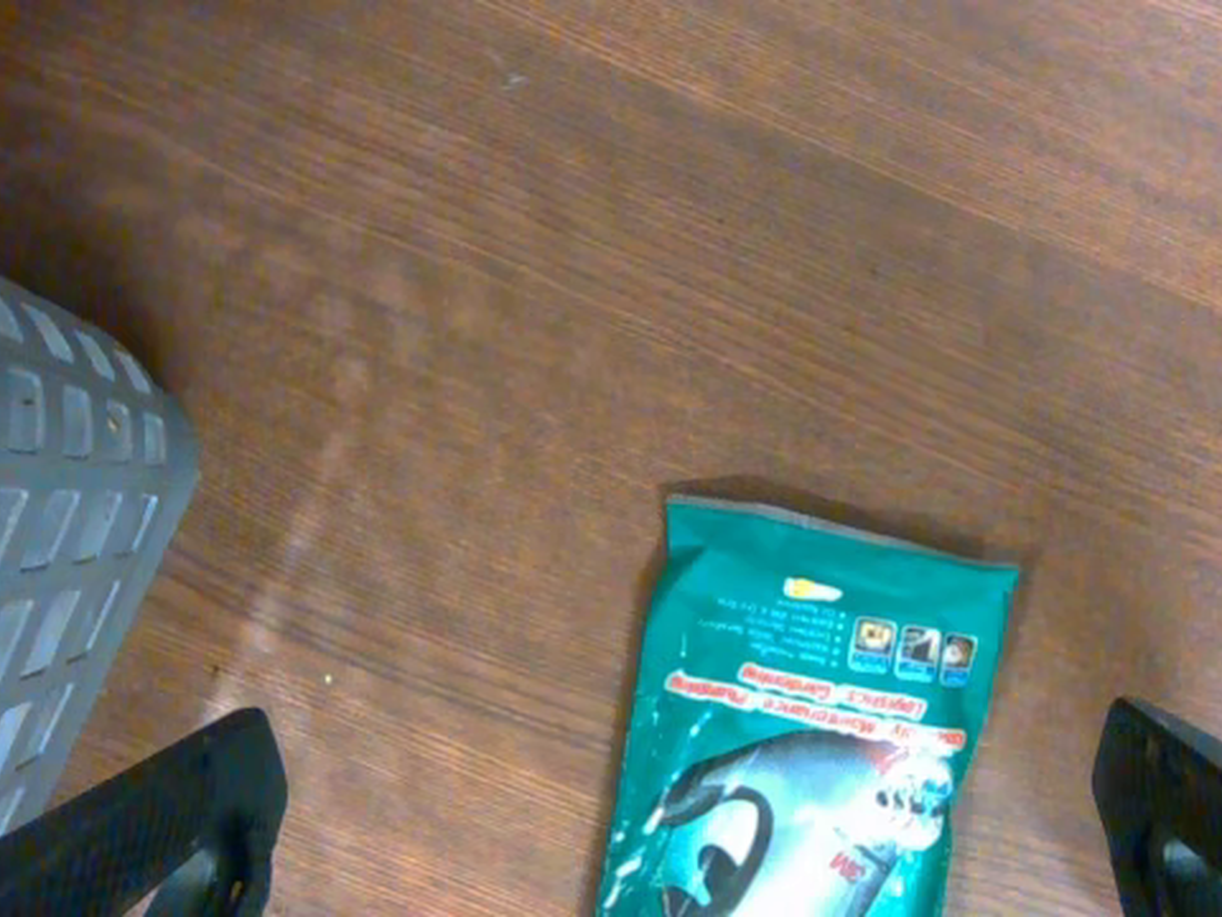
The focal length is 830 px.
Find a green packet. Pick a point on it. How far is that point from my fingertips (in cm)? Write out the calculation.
Where the fingertips would meet: pixel (687, 752), depth ~ 9.5 cm
Green packet: pixel (826, 627), depth ~ 31.1 cm
Ahead = object depth - fingertip depth = 31.1 - 9.5 = 21.6 cm
Right of the fingertips ~ 5.0 cm
Down from the fingertips ~ 2.9 cm
Total distance = sqrt(ahead**2 + right**2 + down**2) = sqrt(21.6**2 + 5.0**2 + 2.9**2) = 22.4 cm
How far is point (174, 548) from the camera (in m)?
0.326
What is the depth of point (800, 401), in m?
0.344
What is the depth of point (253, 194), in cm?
34.0
